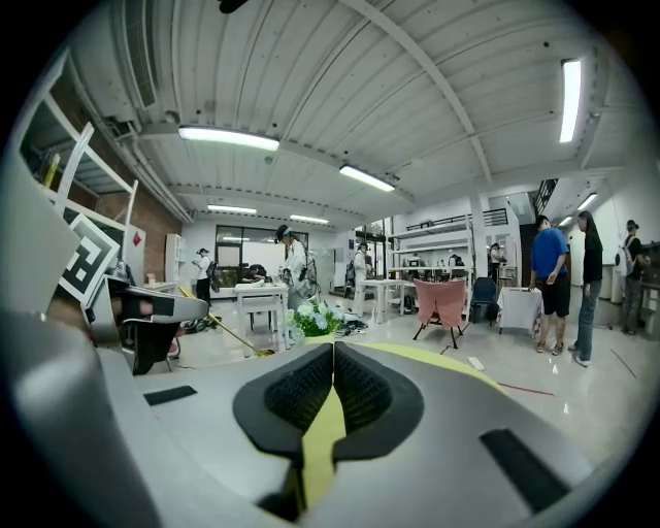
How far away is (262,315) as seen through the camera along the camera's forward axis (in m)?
3.38

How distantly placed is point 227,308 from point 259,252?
2177 mm

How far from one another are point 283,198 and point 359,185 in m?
2.02

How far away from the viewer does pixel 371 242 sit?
571.8cm

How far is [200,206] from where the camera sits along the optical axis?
3.80m

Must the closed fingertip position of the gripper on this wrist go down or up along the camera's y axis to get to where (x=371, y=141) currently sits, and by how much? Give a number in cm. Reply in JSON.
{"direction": "up", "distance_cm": 200.2}

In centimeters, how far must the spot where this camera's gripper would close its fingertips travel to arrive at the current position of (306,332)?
35.4

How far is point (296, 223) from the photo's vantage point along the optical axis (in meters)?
5.25

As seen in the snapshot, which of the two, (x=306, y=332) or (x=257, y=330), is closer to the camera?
(x=306, y=332)

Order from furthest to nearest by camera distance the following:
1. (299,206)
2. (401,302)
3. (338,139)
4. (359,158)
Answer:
(299,206) → (401,302) → (359,158) → (338,139)

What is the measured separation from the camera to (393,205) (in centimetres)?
436.6

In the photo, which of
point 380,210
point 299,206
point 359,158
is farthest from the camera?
point 380,210

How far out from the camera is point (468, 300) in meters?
2.40

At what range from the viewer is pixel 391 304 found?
4229 millimetres

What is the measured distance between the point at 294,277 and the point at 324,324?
1.64 m

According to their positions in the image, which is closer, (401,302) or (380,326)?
(380,326)

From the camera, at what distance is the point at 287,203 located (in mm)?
3952

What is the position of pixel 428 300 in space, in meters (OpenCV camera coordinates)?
(1.186, 0.435, 1.765)

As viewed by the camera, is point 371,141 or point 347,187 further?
point 347,187

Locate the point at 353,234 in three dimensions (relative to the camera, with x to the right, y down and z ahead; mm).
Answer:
(731, -1184, 5807)

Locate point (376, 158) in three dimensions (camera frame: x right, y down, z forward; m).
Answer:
(0.774, -1.939, 2.437)

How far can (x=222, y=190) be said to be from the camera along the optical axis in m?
3.11

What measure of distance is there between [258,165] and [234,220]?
3037mm

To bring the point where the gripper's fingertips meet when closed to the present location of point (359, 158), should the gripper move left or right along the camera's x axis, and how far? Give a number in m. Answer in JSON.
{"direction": "right", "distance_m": 0.464}

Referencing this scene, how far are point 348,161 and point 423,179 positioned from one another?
1.79 meters

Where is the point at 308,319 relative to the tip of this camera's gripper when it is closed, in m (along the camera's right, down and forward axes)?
(-0.062, 0.095, 0.311)

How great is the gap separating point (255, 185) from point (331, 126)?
89.83 inches
